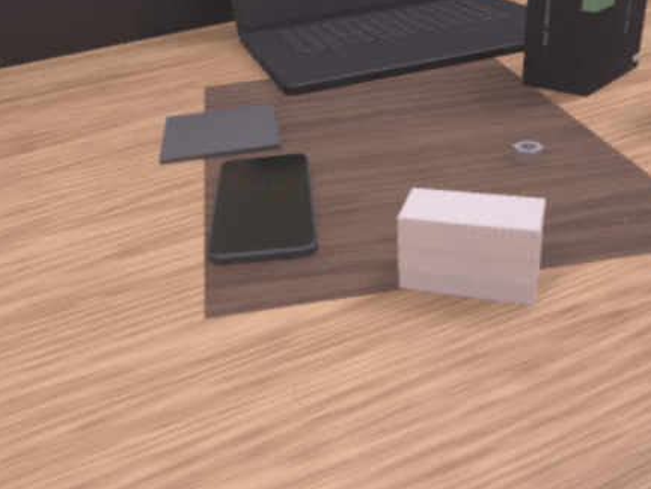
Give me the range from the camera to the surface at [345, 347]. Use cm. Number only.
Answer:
36.5
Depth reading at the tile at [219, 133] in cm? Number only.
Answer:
62.0
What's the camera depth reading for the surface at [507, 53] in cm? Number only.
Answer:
75.5
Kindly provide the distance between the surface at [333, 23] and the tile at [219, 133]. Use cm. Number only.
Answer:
34.8
